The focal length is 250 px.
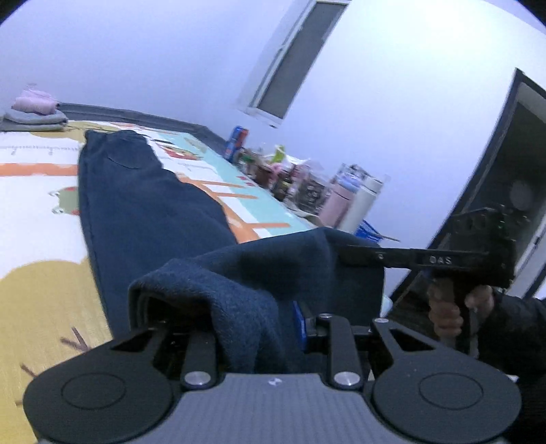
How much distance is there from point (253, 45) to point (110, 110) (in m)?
1.378

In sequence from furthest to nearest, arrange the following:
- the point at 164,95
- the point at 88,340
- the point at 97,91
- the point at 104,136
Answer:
the point at 164,95 → the point at 97,91 → the point at 104,136 → the point at 88,340

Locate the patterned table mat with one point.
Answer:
(31, 191)

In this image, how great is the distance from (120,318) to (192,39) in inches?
89.82

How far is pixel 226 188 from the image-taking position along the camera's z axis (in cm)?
76.7

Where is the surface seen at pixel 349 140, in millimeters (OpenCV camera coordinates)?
(492, -644, 1514)

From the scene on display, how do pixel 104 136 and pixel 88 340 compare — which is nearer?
pixel 88 340

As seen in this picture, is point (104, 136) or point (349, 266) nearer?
point (349, 266)

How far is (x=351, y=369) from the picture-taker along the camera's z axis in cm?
6.3

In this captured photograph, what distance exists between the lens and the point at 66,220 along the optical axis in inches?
11.75

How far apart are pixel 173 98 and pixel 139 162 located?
5.946 feet

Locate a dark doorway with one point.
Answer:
(512, 178)

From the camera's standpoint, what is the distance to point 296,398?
0.053 m

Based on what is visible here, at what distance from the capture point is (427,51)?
1.120 m

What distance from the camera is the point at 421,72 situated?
117.7cm

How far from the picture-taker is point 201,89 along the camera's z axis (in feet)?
6.540

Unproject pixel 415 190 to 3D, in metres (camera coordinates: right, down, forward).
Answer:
(0.817, -0.289, 1.299)

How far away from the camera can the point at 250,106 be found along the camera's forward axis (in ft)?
6.643

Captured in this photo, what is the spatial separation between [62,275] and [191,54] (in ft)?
7.295
